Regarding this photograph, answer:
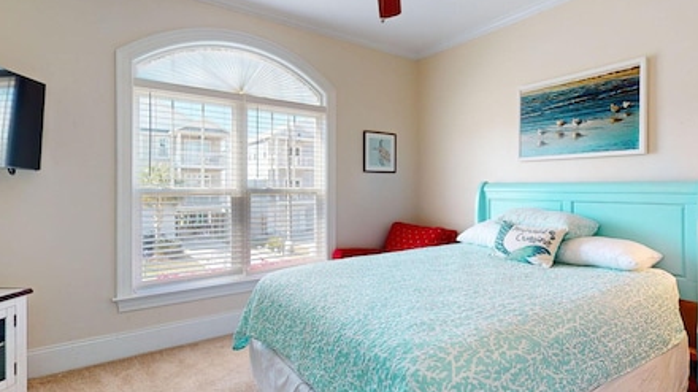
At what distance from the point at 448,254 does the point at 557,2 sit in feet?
7.17

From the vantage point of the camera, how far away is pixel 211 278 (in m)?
3.38

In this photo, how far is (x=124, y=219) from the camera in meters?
2.95

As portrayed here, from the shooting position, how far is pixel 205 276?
335 cm

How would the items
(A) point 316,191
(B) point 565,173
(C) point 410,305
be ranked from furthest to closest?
(A) point 316,191, (B) point 565,173, (C) point 410,305

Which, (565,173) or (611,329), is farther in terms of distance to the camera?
(565,173)

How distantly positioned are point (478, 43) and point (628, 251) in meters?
2.36

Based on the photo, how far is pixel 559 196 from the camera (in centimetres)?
292

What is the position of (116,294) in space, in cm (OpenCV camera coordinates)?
(-163, 69, 294)

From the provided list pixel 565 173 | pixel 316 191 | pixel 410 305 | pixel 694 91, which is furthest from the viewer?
pixel 316 191

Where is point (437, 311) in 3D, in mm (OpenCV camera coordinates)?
(345, 445, 1510)

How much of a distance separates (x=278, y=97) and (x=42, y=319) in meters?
2.33

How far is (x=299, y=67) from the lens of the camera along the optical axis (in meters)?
3.62

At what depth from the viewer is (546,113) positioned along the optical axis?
306 centimetres

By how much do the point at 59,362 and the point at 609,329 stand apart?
3.24 m

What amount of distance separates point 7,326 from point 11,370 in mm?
251

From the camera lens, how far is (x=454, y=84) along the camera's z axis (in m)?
3.95

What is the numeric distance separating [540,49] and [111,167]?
11.2ft

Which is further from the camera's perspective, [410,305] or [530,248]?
[530,248]

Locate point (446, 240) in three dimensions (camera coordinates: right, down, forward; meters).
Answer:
(0.94, 0.42, 3.69)

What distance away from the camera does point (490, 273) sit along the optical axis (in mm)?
2127

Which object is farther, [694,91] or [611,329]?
[694,91]

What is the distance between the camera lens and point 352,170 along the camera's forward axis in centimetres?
397
